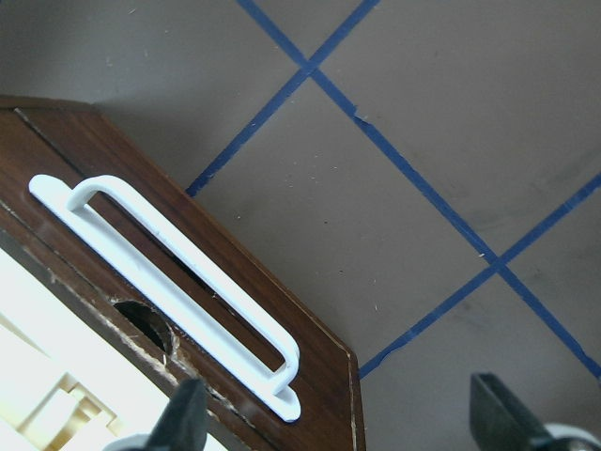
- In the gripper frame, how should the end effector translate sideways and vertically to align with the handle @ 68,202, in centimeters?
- You'd move 14.4cm to the left and 6.3cm up.
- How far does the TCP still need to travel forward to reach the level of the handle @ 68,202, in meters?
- The handle @ 68,202: 0.090m.
